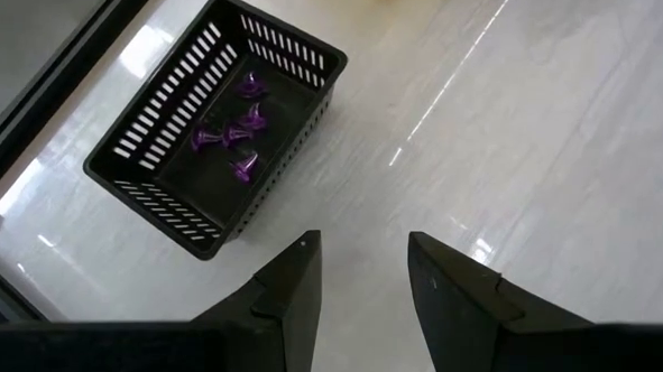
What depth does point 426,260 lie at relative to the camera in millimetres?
88

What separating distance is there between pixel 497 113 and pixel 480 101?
0.015m

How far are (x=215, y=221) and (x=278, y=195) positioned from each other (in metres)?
0.050

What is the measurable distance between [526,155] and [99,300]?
0.331 m

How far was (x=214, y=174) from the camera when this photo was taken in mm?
277

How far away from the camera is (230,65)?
29.1 centimetres

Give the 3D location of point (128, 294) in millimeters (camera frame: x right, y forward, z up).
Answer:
(-151, 270, -81)

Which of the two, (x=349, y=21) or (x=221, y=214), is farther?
(x=349, y=21)

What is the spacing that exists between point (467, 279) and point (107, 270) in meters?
0.288

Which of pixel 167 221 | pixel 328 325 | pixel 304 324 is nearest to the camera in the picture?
pixel 304 324

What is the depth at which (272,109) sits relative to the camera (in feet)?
0.932

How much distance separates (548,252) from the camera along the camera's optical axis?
23.9cm

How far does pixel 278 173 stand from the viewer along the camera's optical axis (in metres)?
0.268

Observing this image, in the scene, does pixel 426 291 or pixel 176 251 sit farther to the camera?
pixel 176 251

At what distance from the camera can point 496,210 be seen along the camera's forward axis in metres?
0.250

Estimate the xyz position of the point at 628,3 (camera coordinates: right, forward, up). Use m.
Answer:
(0.225, 0.270, 0.138)

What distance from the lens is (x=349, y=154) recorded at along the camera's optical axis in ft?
0.895

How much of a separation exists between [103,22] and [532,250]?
0.384 meters

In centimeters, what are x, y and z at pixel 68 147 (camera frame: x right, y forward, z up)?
(-22.2, 30.6, 3.3)

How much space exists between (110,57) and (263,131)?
6.56 inches

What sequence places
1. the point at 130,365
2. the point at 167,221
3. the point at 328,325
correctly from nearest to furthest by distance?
the point at 130,365
the point at 167,221
the point at 328,325

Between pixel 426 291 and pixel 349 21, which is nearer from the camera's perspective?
pixel 426 291

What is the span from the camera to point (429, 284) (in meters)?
0.087
